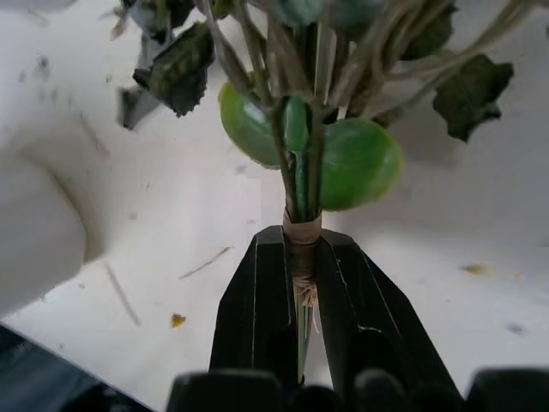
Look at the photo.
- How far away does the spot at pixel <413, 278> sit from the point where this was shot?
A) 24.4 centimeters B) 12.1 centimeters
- B
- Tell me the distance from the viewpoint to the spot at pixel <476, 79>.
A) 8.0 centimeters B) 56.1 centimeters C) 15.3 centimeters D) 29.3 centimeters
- A
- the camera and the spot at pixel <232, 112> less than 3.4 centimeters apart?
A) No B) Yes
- A
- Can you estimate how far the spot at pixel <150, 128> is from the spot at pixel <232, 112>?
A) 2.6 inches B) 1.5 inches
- A
